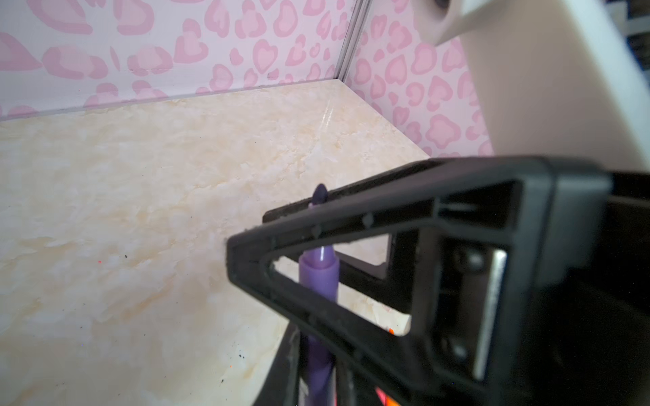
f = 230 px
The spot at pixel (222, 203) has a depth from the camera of 14.0 in.
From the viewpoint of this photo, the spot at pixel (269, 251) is 2.8 in away.
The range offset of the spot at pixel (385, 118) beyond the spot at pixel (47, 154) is 14.0 in.
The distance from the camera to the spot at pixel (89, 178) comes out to 12.6 in.
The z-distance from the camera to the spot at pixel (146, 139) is 15.2 in.
